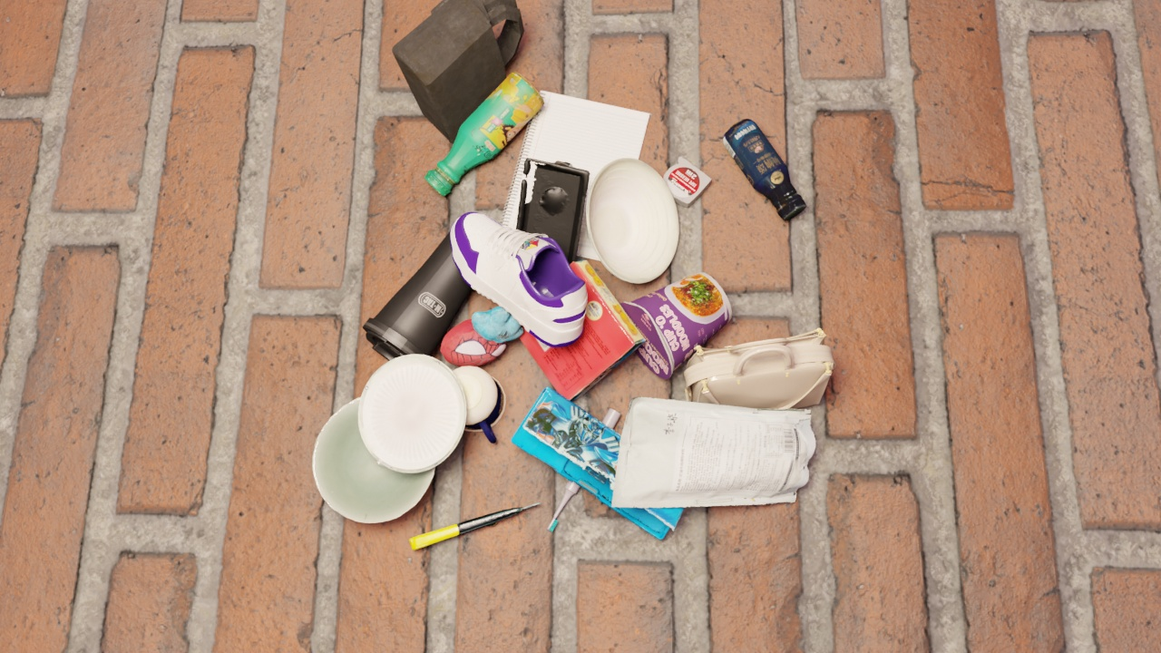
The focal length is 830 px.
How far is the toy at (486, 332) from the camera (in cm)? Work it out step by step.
Endpoints: (445, 360), (511, 315)
True span ≈ 11.1 cm
Span in pixels = √((511 − 445)² + (360 − 315)²) = 80 px
Distance from the camera = focal length × true span / span in pixels = 830 × 11.1 / 80 = 115.2 cm
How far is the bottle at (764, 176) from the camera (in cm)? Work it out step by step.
Endpoints: (733, 125), (797, 215)
True span ≈ 16.1 cm
Span in pixels = √((797 − 733)² + (215 − 125)²) = 110 px
Distance from the camera = focal length × true span / span in pixels = 830 × 16.1 / 110 = 121.5 cm
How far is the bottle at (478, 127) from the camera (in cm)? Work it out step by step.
Endpoints: (531, 85), (432, 188)
True span ≈ 21.4 cm
Span in pixels = √((531 − 432)² + (188 − 85)²) = 143 px
Distance from the camera = focal length × true span / span in pixels = 830 × 21.4 / 143 = 124.2 cm
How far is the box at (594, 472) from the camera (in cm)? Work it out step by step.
Endpoints: (528, 413), (681, 514)
True span ≈ 24.3 cm
Span in pixels = √((681 − 528)² + (514 − 413)²) = 183 px
Distance from the camera = focal length × true span / span in pixels = 830 × 24.3 / 183 = 110.2 cm
